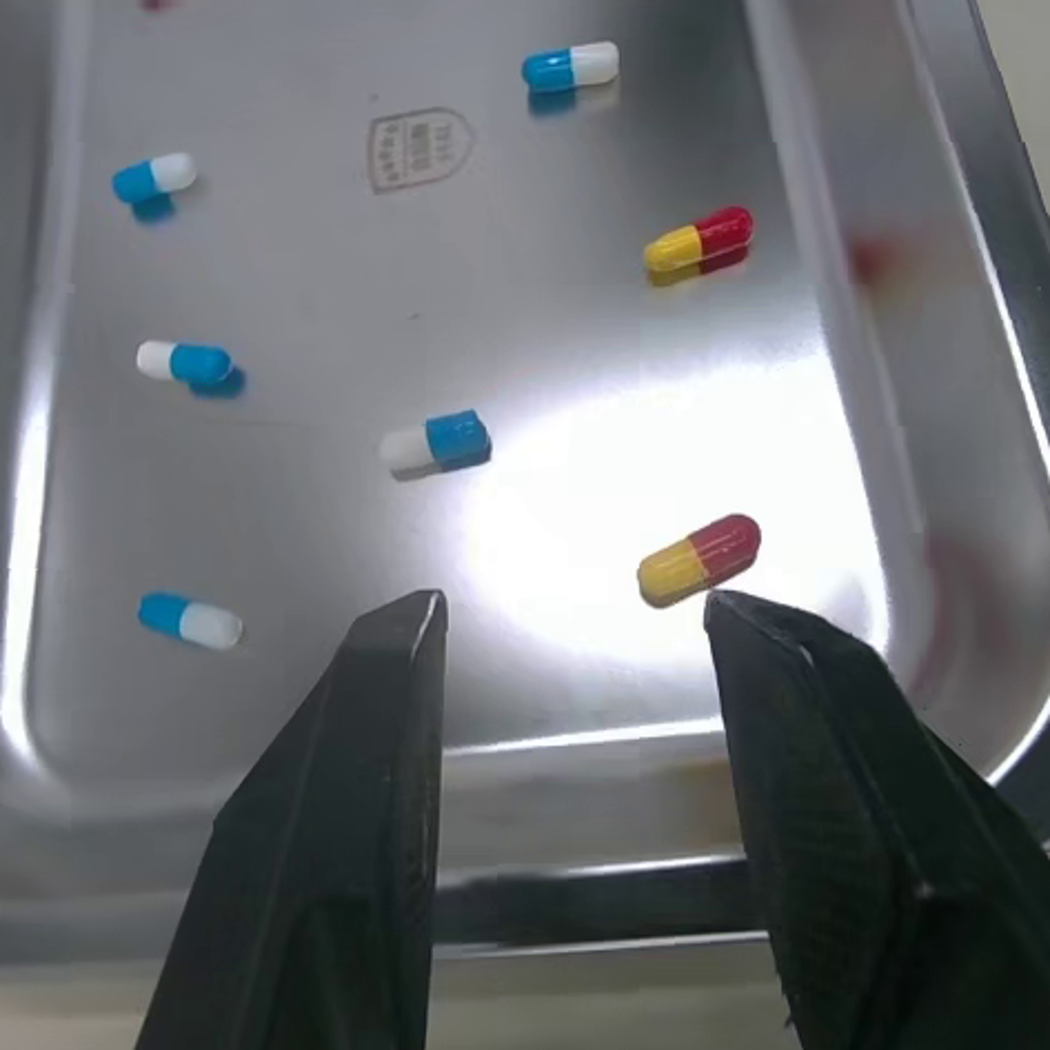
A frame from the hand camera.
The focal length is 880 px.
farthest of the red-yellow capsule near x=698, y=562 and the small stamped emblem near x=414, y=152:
small stamped emblem
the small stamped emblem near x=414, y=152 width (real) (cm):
2
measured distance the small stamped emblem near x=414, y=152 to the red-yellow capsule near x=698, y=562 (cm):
11
